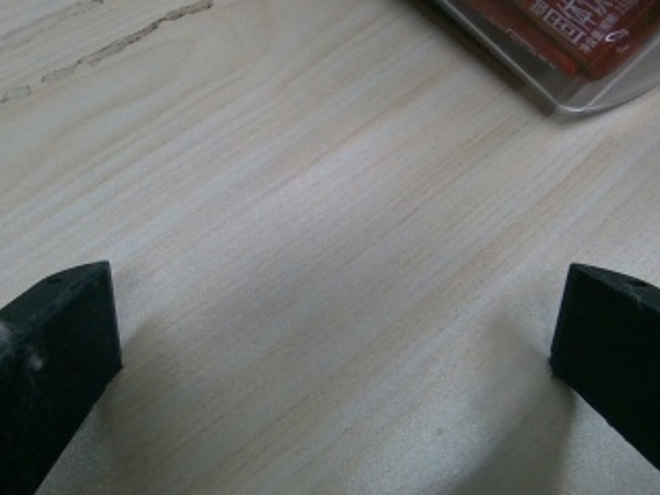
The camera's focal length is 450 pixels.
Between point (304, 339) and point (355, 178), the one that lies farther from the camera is point (355, 178).
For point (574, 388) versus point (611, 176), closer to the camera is point (574, 388).
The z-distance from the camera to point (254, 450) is 0.087 metres.
